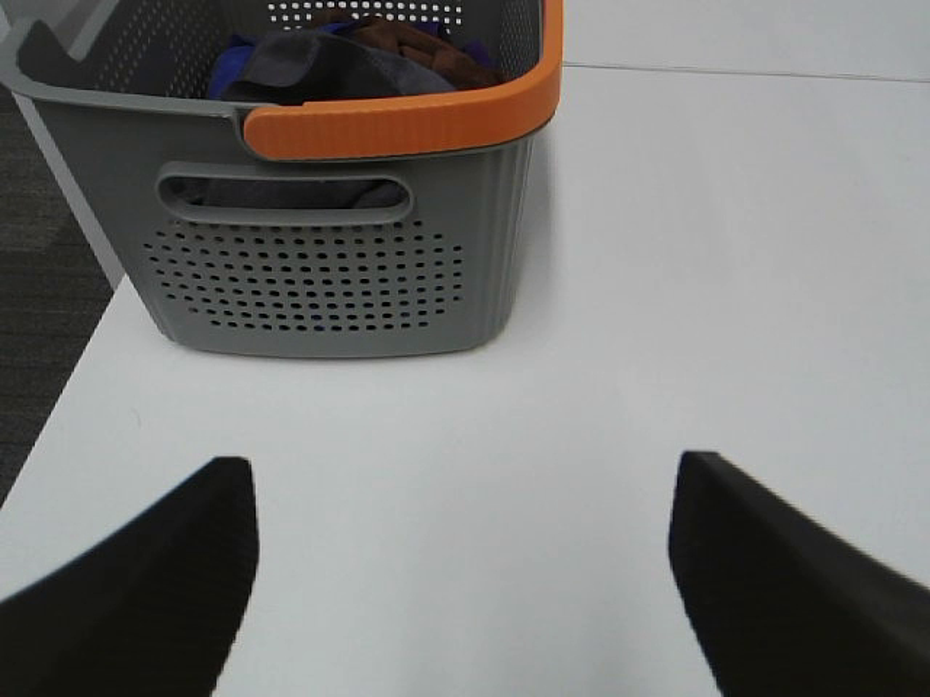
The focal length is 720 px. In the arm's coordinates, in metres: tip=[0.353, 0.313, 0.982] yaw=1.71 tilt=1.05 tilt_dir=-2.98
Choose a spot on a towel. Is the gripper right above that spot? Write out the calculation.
Towel: pixel (318, 66)
Spot straight below the gripper: below the image
Error right in the image ≈ -0.100 m
Error up in the image ≈ 0.395 m
Image right, in the arm's axes = (cos(yaw), sin(yaw)) = (cos(1.71), sin(1.71)) = (-0.139, 0.990)
Image up, in the arm's axes = (-sin(yaw), cos(yaw)) = (-0.990, -0.139)
Move = error right · image right + error up · image up = -0.100 · (-0.139, 0.990) + 0.395 · (-0.990, -0.139) = (-0.377, -0.154) m
Target = tip + move = (0.353, 0.313) + (-0.377, -0.154) = (-0.024, 0.159) m
Length of the move = √((-0.377)² + (-0.154)²) = 0.407 m
Lined up (within 0.02 m)? 0.407 ≥ 0.02, so no
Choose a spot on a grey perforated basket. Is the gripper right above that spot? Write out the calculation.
Grey perforated basket: pixel (333, 275)
Spot straight below the gripper: below the image
Error right in the image ≈ -0.071 m
Error up in the image ≈ 0.210 m
Image right, in the arm's axes = (cos(yaw), sin(yaw)) = (cos(1.71), sin(1.71)) = (-0.139, 0.990)
Image up, in the arm's axes = (-sin(yaw), cos(yaw)) = (-0.990, -0.139)
Move = error right · image right + error up · image up = -0.071 · (-0.139, 0.990) + 0.210 · (-0.990, -0.139) = (-0.198, -0.099) m
Target = tip + move = (0.353, 0.313) + (-0.198, -0.099) = (0.155, 0.214) m
Length of the move = √((-0.198)² + (-0.099)²) = 0.221 m
Lined up (within 0.02 m)? 0.221 ≥ 0.02, so no
